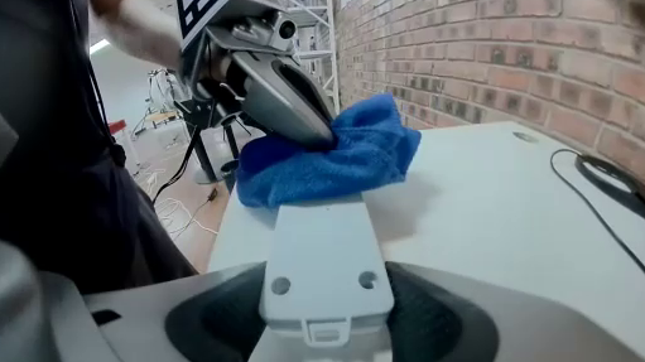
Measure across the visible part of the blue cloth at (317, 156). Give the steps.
Actual size ≈ 15.1 cm
Opposite edges: (237, 178), (415, 131)
Apparent size = √((415 - 237)² + (178 - 131)²) = 184 px
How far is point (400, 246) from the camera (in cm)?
12.5
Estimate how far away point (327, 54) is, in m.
1.685
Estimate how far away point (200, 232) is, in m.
1.112
